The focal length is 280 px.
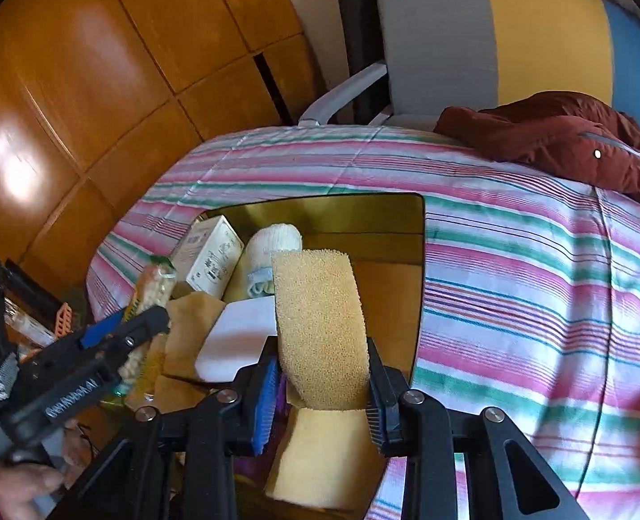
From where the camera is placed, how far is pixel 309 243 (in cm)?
29.7

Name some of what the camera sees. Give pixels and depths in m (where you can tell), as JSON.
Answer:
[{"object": "white carton", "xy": [210, 253], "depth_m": 0.273}, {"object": "yellow sponge", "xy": [318, 329], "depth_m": 0.102}, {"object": "white block", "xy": [237, 339]}, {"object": "rolled white sock", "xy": [268, 245]}, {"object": "striped cloth", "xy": [519, 272], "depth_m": 0.194}, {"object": "gold tray", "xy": [362, 209], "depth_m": 0.256}]

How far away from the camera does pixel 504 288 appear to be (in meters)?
0.19

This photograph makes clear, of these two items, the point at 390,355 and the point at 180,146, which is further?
the point at 180,146

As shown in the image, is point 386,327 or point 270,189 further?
point 270,189

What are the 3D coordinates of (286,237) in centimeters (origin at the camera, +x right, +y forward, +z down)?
(-3.1, 25.8, -2.1)

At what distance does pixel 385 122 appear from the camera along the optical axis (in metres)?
0.85

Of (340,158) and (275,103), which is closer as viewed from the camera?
(340,158)

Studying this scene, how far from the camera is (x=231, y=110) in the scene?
2.927ft

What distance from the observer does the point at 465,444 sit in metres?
0.06

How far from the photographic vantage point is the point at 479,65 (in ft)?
1.81

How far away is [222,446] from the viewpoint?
5.3 cm

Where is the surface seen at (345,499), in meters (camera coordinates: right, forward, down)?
(0.014, 0.102, 0.124)

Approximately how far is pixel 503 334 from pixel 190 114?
1003mm

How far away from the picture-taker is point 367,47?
2.514ft

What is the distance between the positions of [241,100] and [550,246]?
3.514ft

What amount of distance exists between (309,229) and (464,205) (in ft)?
0.56

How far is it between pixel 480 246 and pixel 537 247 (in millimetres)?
62
